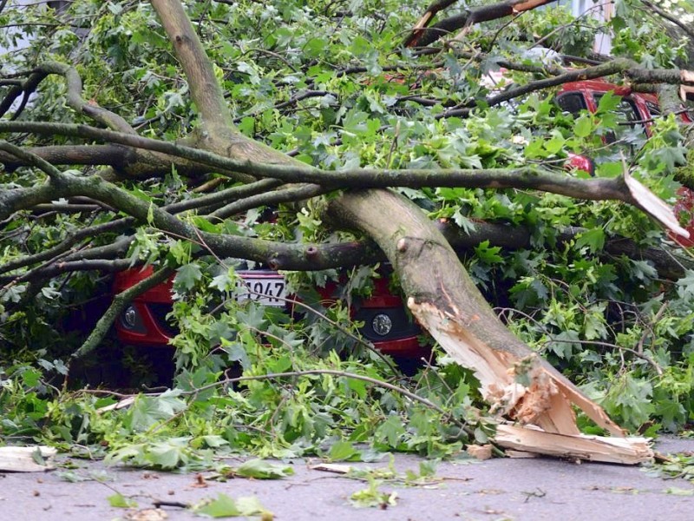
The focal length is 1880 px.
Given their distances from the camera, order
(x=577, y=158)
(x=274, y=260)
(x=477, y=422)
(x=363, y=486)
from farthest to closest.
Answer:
(x=577, y=158), (x=274, y=260), (x=477, y=422), (x=363, y=486)

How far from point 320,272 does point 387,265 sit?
37 centimetres

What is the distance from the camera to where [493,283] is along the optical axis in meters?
9.91

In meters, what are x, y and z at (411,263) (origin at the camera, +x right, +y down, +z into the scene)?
(0.30, 0.01, 8.62)

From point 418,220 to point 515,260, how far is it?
1.17 meters

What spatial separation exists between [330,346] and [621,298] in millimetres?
1872

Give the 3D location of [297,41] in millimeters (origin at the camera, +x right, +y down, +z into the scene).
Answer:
(-357, -1598, 13687)

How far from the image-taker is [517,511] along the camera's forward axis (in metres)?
5.83

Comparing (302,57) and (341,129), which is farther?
(302,57)

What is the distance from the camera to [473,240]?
981 centimetres

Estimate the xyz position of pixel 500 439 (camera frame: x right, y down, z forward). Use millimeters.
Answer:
(607, 706, 7398)

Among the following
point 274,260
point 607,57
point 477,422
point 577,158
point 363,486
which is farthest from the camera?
point 607,57

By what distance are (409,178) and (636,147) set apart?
10.3 ft

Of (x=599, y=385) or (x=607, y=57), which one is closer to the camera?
(x=599, y=385)

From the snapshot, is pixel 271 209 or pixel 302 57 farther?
pixel 302 57

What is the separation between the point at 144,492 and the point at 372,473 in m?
0.98

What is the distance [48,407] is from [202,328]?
1296 mm

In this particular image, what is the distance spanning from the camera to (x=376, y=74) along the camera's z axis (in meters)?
12.7

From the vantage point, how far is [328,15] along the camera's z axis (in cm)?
1591

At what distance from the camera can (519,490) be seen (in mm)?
6418

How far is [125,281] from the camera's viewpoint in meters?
11.4

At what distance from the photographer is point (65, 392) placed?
26.3ft

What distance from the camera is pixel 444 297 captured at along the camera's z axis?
26.7ft
